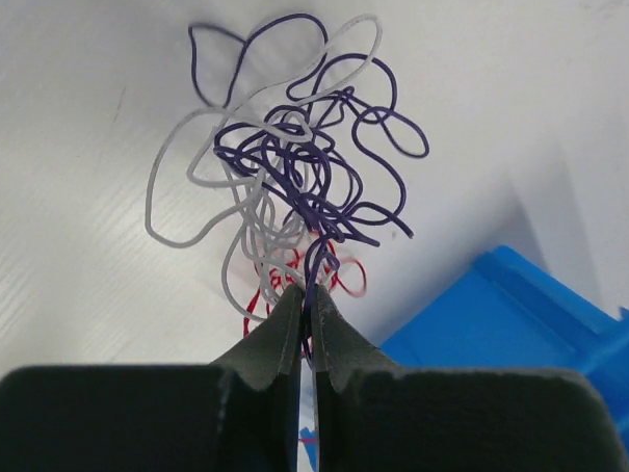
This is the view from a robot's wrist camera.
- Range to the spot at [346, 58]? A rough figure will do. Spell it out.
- Two hundred six millimetres
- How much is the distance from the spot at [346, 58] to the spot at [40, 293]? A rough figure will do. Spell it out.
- Two hundred two millimetres
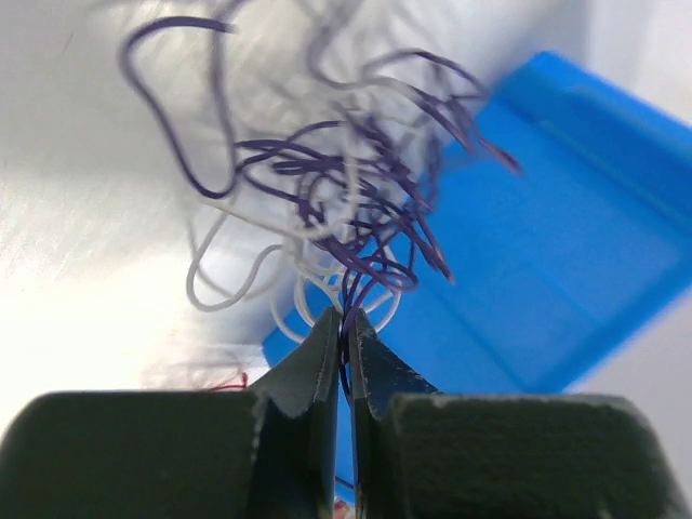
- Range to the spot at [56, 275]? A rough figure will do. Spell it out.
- One hundred twenty-four millimetres
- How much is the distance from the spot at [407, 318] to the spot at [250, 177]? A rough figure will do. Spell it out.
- Ninety-five millimetres
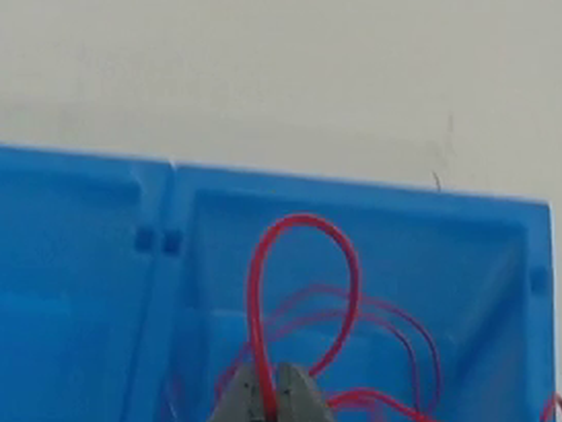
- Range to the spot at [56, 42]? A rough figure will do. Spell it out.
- Five hundred eight millimetres
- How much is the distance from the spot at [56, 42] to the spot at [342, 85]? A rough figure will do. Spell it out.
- One hundred seventy-nine millimetres
